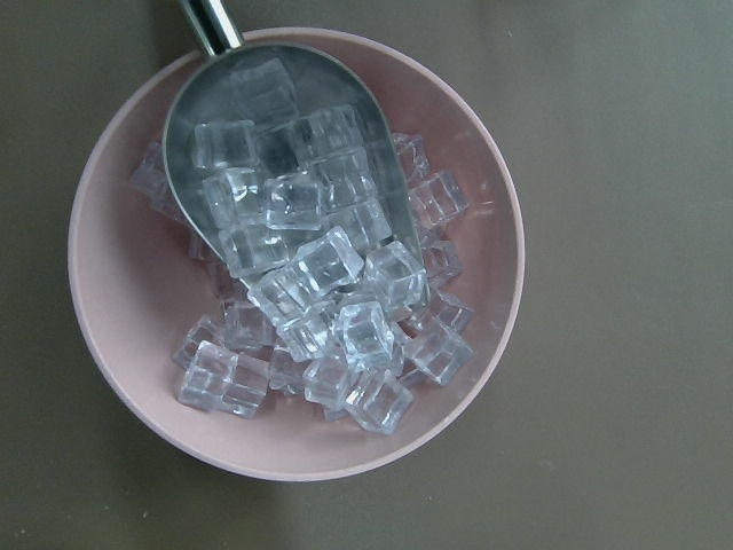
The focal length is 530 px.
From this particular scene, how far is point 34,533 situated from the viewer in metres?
0.32

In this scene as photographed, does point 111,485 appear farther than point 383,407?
Yes

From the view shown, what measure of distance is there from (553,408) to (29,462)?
330 mm

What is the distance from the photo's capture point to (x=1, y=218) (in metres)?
0.32

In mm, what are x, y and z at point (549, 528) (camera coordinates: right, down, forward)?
(118, 167, 346)

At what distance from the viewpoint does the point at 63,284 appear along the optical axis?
1.056 feet

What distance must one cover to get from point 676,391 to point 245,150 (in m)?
0.31

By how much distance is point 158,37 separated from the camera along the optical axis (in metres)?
0.32

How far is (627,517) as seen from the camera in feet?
1.15

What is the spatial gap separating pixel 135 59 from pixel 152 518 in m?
0.28

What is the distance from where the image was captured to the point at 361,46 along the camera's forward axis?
0.23 meters

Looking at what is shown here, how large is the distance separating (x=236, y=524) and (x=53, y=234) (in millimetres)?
211

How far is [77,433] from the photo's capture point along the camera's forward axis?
0.32 m

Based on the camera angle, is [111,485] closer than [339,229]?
No

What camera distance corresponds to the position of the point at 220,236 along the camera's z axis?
24.5cm

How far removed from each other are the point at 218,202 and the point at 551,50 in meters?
0.24

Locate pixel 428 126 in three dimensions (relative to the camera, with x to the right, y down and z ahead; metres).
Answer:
(0.031, -0.075, 0.270)

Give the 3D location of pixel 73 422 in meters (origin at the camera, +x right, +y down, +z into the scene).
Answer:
(-0.180, 0.091, 0.324)

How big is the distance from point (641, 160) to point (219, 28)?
27.4cm

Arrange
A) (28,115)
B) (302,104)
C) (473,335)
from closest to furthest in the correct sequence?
(302,104) → (473,335) → (28,115)

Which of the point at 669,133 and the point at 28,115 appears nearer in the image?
the point at 28,115

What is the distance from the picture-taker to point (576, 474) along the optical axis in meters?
0.35

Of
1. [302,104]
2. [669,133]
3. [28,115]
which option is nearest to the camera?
[302,104]
